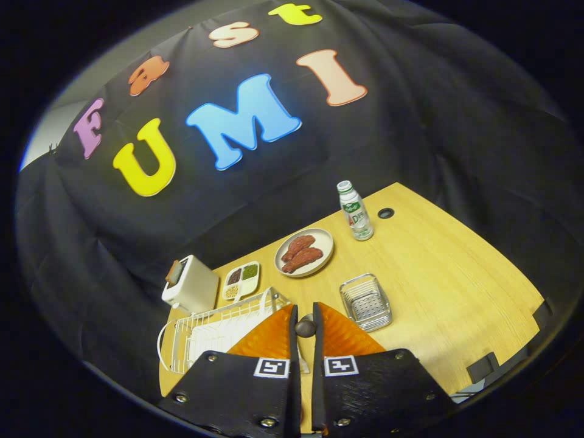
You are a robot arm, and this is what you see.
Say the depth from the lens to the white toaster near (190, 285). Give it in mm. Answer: 569 mm
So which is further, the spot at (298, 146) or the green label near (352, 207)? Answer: the spot at (298, 146)
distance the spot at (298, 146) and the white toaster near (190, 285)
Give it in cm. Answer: 66.6 cm
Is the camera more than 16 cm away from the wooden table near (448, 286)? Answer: yes
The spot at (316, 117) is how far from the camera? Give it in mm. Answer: 626 mm
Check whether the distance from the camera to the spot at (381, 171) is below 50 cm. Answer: no
